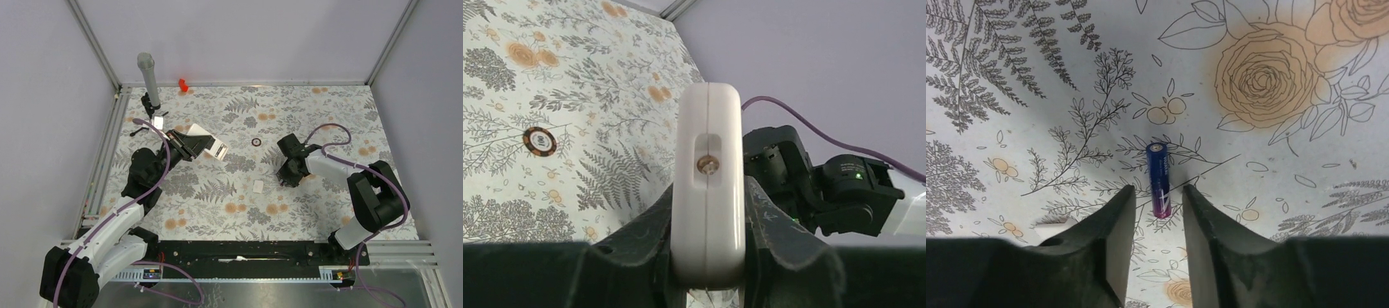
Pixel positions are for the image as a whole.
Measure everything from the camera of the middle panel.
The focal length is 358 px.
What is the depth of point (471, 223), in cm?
31.8
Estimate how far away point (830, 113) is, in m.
0.819
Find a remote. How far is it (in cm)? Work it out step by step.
Pixel: (707, 185)
Edge pixels: (707, 83), (707, 286)
Apparent size = 286 - 83 = 203 px
True size ~ 5.2 cm
Depth = focal length * true size / apparent size = 358 * 5.2 / 203 = 9.2 cm
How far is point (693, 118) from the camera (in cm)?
9.3
